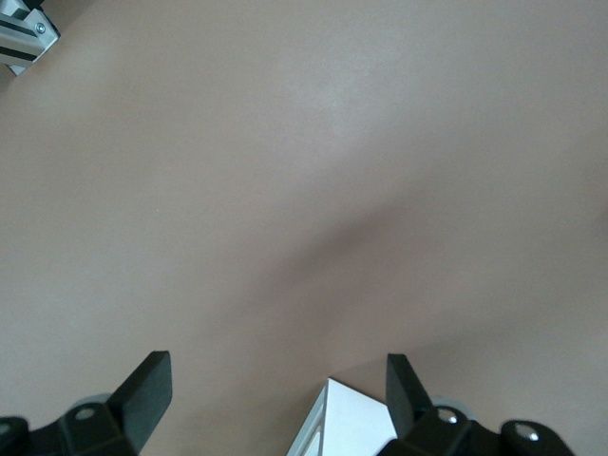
point-to-point distance the surface at column 245, row 33–the surface at column 111, row 319 ... 435 mm
d(the surface at column 396, row 313, the surface at column 459, row 44) ... 332 mm
the surface at column 518, row 330 distance from lens ... 478 mm
spatial distance the surface at column 338, row 92 to the surface at column 518, row 330 ... 381 mm
the surface at column 102, row 86 range from camera ... 452 mm
the surface at column 245, row 33 distance from viewpoint ... 419 mm
